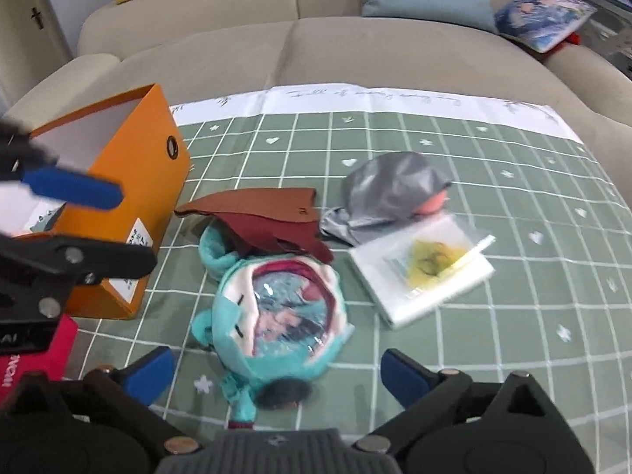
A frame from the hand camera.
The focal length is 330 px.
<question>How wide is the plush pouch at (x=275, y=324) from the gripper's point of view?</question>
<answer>85 millimetres</answer>
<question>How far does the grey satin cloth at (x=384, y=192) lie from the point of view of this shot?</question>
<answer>243 millimetres</answer>
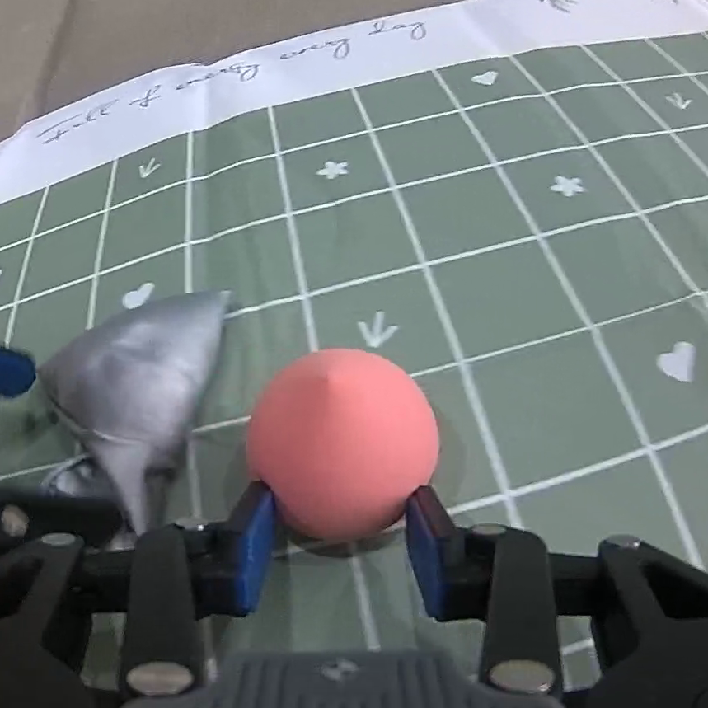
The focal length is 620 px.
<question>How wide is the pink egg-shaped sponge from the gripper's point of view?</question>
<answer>43 millimetres</answer>
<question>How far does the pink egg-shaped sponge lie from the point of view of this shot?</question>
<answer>135 millimetres</answer>
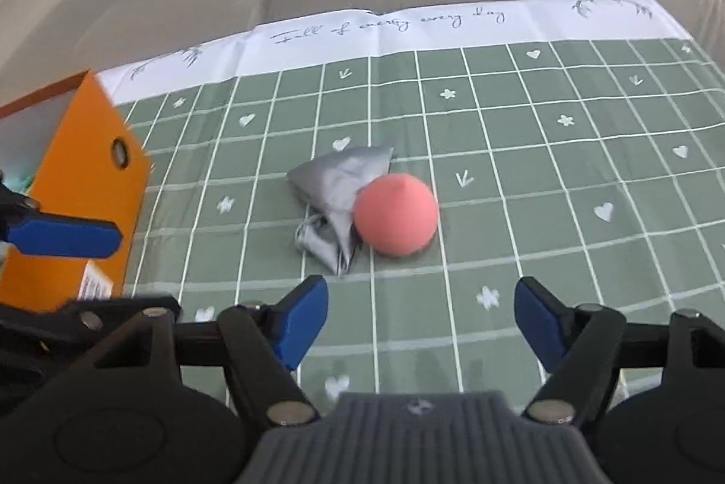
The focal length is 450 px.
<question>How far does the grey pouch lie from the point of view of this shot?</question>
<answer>292 millimetres</answer>
